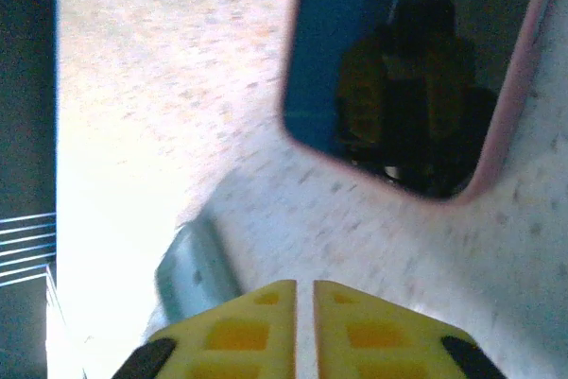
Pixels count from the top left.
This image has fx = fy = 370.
Input: What distance is the phone @ (413,54) from the camera at?
Output: 96 mm or so.
Input: What would it take, sideways and vertically, for the arm to point at the phone @ (413,54)?
Output: Go 28 mm right and 55 mm up.
